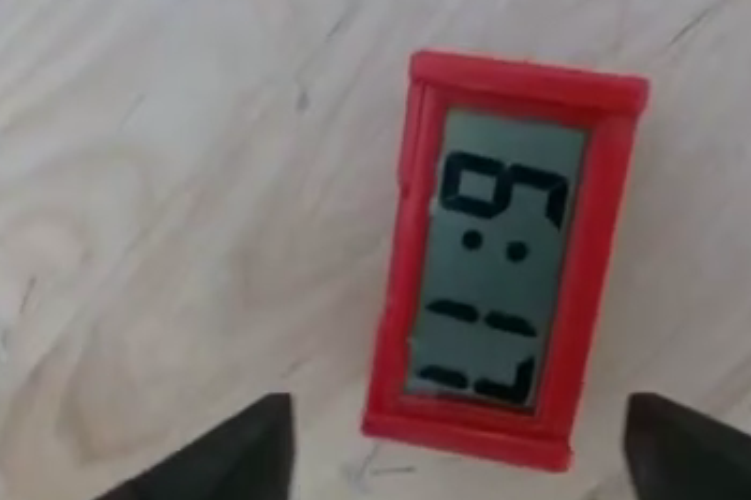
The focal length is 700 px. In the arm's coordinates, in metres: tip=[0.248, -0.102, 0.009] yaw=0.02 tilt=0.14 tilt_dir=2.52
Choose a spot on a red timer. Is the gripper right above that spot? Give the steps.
Red timer: pixel (505, 254)
Where the gripper would land: (456, 415)
Offset right in the image ≈ 0.007 m
Offset up in the image ≈ 0.026 m
Image right, in the arm's axes = (cos(yaw), sin(yaw)) = (cos(0.02), sin(0.02)) = (1.000, 0.020)
Image up, in the arm's axes = (-sin(yaw), cos(yaw)) = (-0.020, 1.000)
Move = offset right × image right + offset up × image up = 0.007 × (1.000, 0.020) + 0.026 × (-0.020, 1.000) = (0.006, 0.026) m
Goal = tip + move = (0.248, -0.102) + (0.006, 0.026) = (0.254, -0.076) m
Distance to move = √(0.006² + 0.026²) = 0.027 m
Lined up (within 0.02 m)? 0.027 ≥ 0.02, so no
